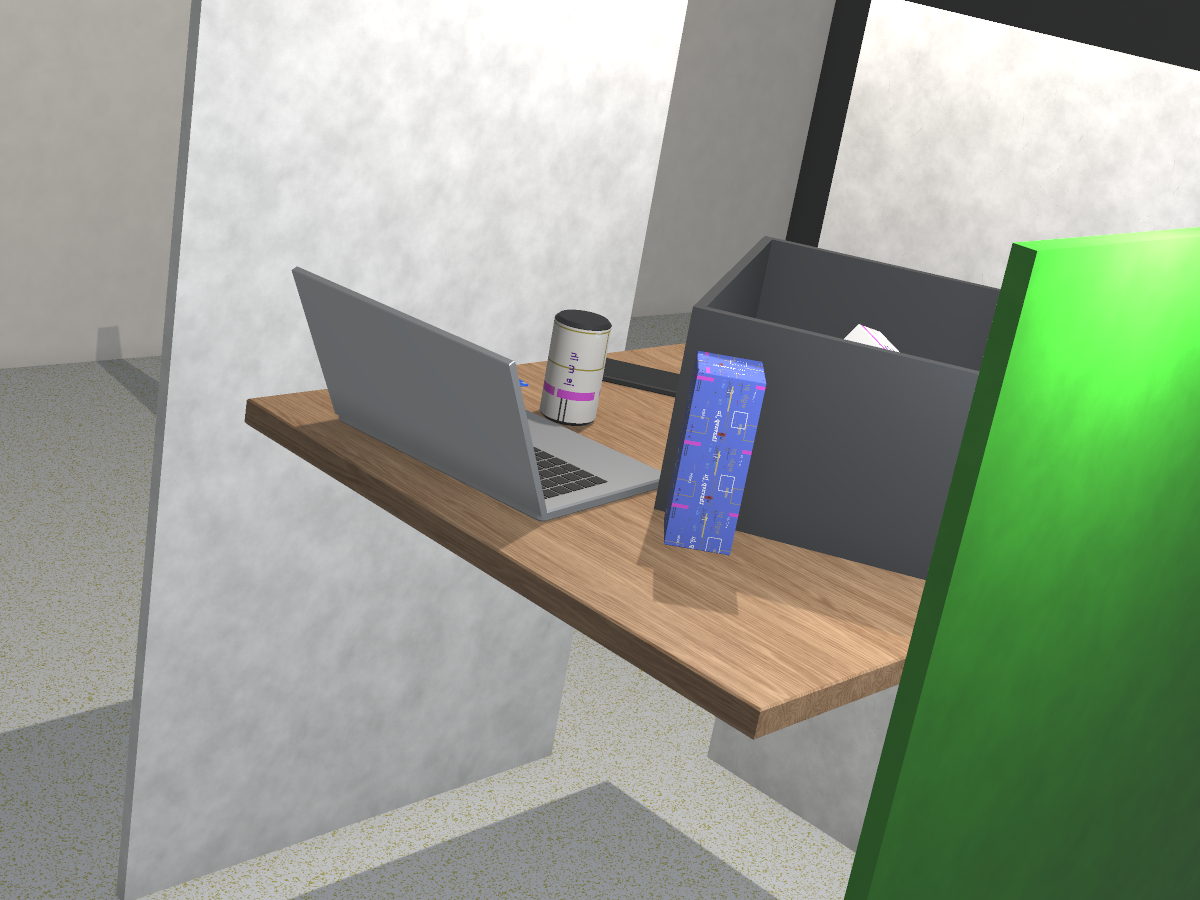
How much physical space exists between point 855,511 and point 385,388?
0.492 meters

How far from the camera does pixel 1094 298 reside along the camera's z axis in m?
1.242

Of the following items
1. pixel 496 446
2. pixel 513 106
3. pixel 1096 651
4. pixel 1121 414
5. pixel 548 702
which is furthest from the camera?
pixel 548 702

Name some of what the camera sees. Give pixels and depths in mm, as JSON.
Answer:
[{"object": "box", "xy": [714, 452], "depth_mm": 1661}, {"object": "can", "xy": [575, 367], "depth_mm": 1949}]

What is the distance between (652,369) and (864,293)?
30.6 cm

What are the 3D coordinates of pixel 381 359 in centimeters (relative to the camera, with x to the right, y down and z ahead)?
(-21.9, -9.1, 172.5)

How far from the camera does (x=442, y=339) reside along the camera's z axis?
1.623 meters

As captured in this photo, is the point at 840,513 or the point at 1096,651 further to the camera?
the point at 840,513

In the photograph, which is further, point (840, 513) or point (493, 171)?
point (493, 171)

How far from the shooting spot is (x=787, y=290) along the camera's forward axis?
6.802 feet

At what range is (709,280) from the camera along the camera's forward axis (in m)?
5.439

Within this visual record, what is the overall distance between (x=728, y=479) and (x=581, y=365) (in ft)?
1.110

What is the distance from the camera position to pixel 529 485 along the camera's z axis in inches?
65.79

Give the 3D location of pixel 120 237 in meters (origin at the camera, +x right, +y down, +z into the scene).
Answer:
(-1.124, -0.498, 4.026)

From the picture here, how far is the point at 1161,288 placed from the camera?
131.1 centimetres

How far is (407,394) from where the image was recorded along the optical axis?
5.679 feet

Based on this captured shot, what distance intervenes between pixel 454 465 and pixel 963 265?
0.929m

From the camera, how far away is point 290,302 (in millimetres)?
2057
